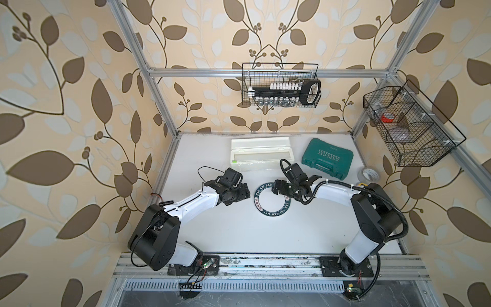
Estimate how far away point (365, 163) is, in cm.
113.8
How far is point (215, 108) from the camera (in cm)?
111.8
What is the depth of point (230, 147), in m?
1.05
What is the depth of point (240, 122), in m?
1.21
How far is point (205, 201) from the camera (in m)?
0.55
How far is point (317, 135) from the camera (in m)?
1.23
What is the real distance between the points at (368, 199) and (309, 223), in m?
0.42
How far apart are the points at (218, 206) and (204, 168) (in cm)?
22.6
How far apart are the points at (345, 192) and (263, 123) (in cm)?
75.8
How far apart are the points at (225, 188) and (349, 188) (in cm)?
38.7
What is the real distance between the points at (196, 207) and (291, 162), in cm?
60.5
